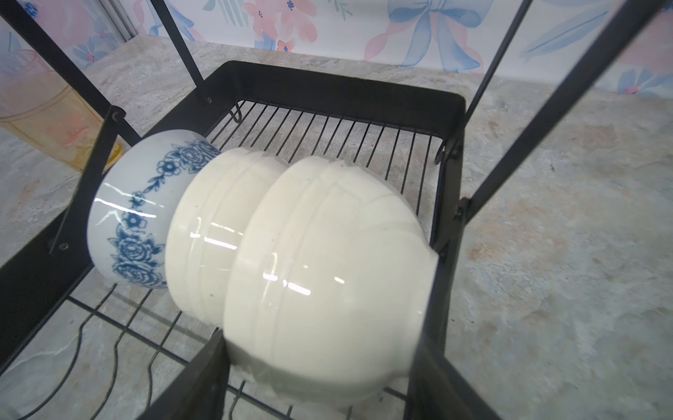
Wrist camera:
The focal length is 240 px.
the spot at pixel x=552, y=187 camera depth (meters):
0.245
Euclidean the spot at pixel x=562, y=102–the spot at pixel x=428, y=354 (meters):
0.086
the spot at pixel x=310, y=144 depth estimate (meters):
0.305
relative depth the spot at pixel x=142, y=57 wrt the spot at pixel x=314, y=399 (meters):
0.401
